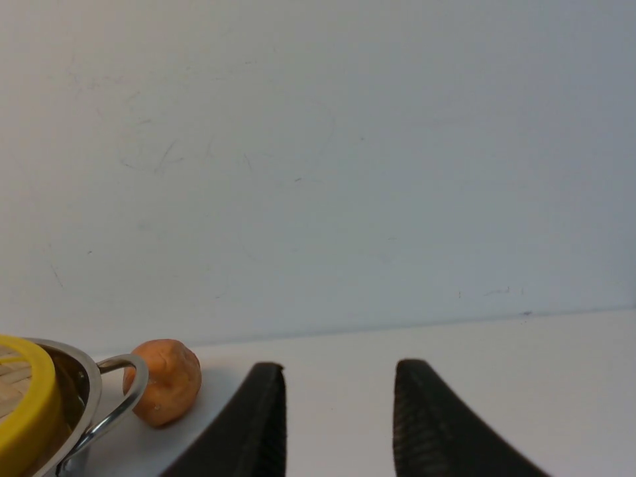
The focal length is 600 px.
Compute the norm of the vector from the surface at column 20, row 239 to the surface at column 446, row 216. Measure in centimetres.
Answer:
Approximately 41.7 centimeters.
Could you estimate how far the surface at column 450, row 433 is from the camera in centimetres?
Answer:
Approximately 8.6 centimeters.
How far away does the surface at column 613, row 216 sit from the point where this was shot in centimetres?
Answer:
Maybe 58.2 centimeters.
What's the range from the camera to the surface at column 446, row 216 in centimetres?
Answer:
Approximately 58.3 centimeters.
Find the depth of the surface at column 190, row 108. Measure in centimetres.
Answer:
About 54.8 centimeters from the camera.
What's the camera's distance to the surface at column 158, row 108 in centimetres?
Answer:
I'd estimate 54.8 centimeters.
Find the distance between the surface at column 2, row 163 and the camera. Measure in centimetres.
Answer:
Roughly 56.6 centimeters from the viewpoint.
